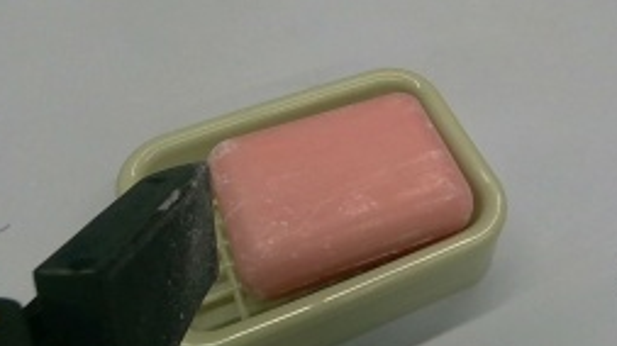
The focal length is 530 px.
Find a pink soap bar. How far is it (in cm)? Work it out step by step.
Pixel: (340, 186)
Edges: (318, 115), (364, 269)
Size in the image = √((364 - 318)² + (269 - 115)²) = 161 px
True size ≈ 5.4 cm
Depth = focal length × true size / size in the image = 530 × 5.4 / 161 = 17.8 cm
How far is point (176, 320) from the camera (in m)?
0.079
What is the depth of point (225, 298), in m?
0.175
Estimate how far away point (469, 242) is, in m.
0.171
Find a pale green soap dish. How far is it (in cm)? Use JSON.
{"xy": [252, 337], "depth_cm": 15.3}
